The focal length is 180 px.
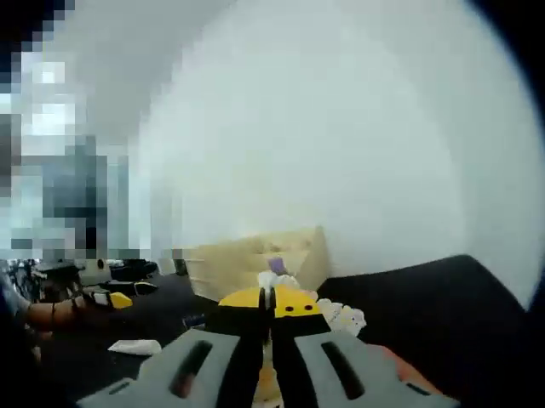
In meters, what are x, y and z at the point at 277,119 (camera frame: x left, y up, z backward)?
(-0.019, 0.268, -0.529)

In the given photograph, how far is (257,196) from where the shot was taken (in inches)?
23.04

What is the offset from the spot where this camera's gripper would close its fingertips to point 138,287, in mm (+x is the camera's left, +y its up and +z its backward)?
(289, -121, -142)

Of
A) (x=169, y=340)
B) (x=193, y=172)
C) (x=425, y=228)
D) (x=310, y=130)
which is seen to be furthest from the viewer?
(x=193, y=172)

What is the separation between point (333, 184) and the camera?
17.43 inches

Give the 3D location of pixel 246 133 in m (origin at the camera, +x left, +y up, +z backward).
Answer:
(0.087, 0.248, -0.602)

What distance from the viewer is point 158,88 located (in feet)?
4.04

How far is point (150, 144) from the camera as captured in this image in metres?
1.24

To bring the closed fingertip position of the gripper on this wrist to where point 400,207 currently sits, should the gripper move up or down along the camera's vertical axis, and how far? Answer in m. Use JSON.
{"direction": "up", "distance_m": 0.045}

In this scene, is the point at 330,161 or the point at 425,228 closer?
the point at 425,228

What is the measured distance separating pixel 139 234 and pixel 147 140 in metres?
1.01

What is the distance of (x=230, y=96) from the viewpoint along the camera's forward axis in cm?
65.0

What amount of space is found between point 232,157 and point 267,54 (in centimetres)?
45.1

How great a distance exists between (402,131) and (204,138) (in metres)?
0.76

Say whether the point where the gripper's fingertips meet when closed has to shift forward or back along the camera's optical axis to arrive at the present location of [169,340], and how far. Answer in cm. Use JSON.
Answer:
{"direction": "forward", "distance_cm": 8.3}

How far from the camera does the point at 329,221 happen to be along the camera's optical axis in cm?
45.3

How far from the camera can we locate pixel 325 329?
0.200 feet

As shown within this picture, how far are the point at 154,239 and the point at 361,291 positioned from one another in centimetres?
148.4

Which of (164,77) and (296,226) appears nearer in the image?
(296,226)

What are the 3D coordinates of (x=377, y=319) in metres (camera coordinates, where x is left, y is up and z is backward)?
(-0.161, -0.175, -0.194)

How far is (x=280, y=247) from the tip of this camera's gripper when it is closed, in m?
0.38

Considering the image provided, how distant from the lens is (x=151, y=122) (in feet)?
4.15

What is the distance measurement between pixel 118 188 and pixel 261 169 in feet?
8.92

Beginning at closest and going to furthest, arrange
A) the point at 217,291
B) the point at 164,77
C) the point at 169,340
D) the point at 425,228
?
1. the point at 169,340
2. the point at 425,228
3. the point at 217,291
4. the point at 164,77

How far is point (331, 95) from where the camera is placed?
0.42 meters

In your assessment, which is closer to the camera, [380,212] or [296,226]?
[380,212]

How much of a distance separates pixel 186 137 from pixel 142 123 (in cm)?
124.0
